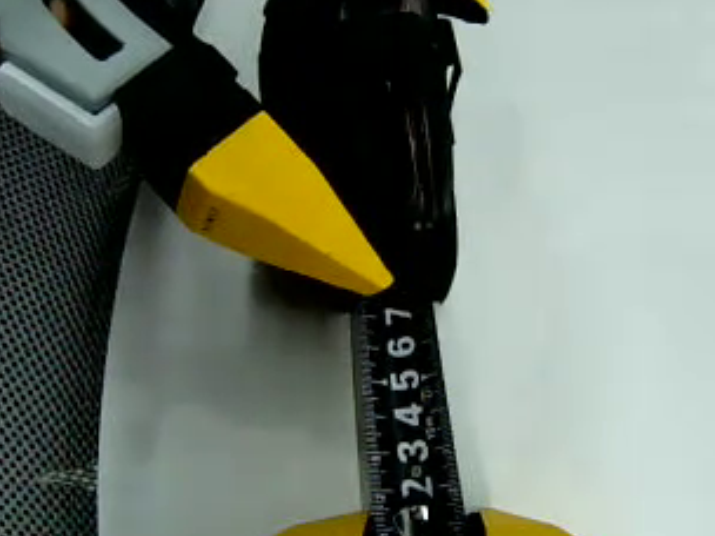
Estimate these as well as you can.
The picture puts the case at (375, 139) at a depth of 11.5cm.
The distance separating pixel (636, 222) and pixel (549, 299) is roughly 4.5cm.
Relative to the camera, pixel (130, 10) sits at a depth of 8.7cm.
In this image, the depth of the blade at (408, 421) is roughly 11.7cm.
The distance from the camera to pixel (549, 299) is 14.7cm.
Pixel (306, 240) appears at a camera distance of 10.2cm.
